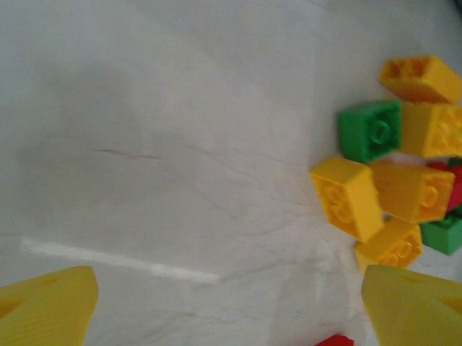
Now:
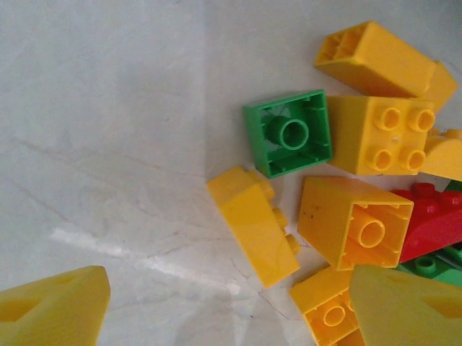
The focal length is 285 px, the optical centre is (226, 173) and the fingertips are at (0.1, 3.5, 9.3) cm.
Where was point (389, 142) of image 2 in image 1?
[443, 134]
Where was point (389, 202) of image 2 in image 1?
[440, 175]
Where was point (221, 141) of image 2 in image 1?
[319, 138]
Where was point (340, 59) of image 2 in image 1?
[408, 79]
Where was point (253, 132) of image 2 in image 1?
[348, 132]
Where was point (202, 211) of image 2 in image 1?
[304, 193]
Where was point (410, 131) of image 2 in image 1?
[454, 126]
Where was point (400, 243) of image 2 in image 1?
[446, 202]
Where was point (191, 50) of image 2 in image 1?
[306, 75]
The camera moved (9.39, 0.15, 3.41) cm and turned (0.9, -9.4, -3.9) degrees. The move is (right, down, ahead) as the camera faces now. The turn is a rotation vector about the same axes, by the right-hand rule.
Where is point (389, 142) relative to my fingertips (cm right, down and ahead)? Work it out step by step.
Same point in image 1: (443, 134)
Lens distortion: small
With the camera's turn undone = (443, 134) rotated by (-0.9, 9.4, 3.9) degrees = (530, 152)
Parallax in x = 530 − 389 = 141 px
Pixels from centre = 530 − 226 = 304 px
Depth = (focal length × move right − pixels from centre × move ahead) ÷ parallax = (285 × 9.39 − 304 × 3.41) ÷ 141 = (2676.15 − 1036.64) ÷ 141 = 1639.51 ÷ 141 = 11.6 cm
Right of the camera = (x − centre x) × depth ÷ focal length = (389 − 226) × 11.6 ÷ 285 = 6.6 cm
Down from the camera = (y − centre y) × depth ÷ focal length = (142 − 173) × 11.6 ÷ 285 = -1.3 cm
From the fingertips = (right, down, depth) − fingertips = (6.6, -1.3, 11.6) − (0.1, 3.5, 9.3) = (6.5, -4.8, 2.3) cm
Between the fingers? no
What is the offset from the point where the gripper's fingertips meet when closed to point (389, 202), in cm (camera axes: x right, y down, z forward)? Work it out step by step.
Same point in image 1: (440, 175)
Lens distortion: small
With the camera's turn undone = (440, 175) rotated by (-0.9, 9.4, 3.9) degrees = (523, 199)
Parallax in x = 523 − 389 = 134 px
Pixels from centre = 523 − 226 = 297 px
Depth = (focal length × move right − pixels from centre × move ahead) ÷ parallax = (285 × 9.39 − 297 × 3.41) ÷ 134 = (2676.15 − 1012.77) ÷ 134 = 1663.38 ÷ 134 = 12.4 cm
Right of the camera = (x − centre x) × depth ÷ focal length = (389 − 226) × 12.4 ÷ 285 = 7.1 cm
Down from the camera = (y − centre y) × depth ÷ focal length = (202 − 173) × 12.4 ÷ 285 = 1.3 cm
From the fingertips = (right, down, depth) − fingertips = (7.1, 1.3, 12.4) − (0.1, 3.5, 9.3) = (7.0, -2.2, 3.1) cm
Between the fingers? no
